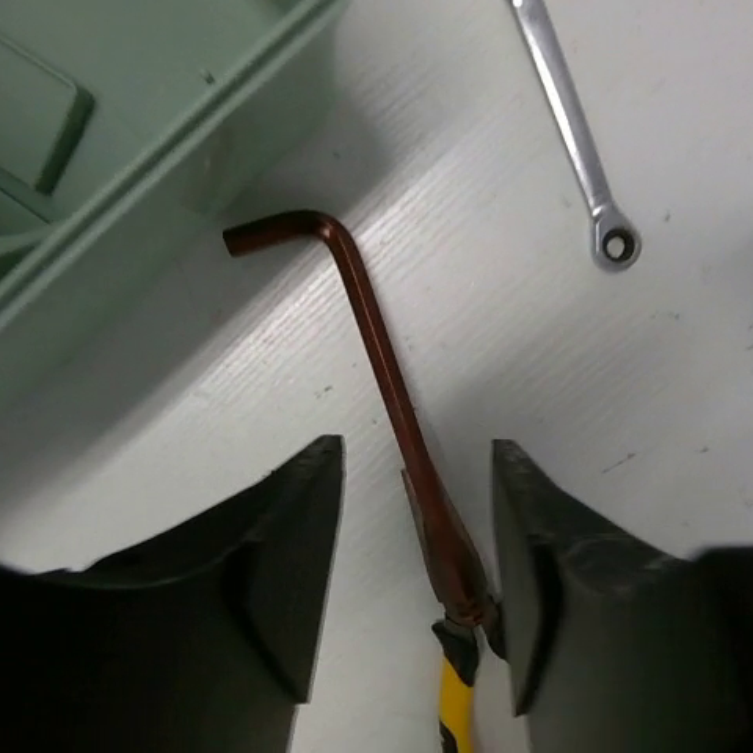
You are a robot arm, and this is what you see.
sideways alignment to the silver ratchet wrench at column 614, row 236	Right by 75 mm.
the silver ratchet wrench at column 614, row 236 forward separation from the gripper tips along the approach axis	118 mm.
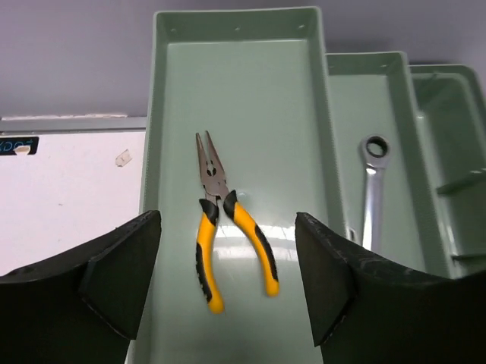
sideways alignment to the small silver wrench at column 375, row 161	Right by 166 mm.
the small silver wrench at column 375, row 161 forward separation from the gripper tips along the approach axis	161 mm.
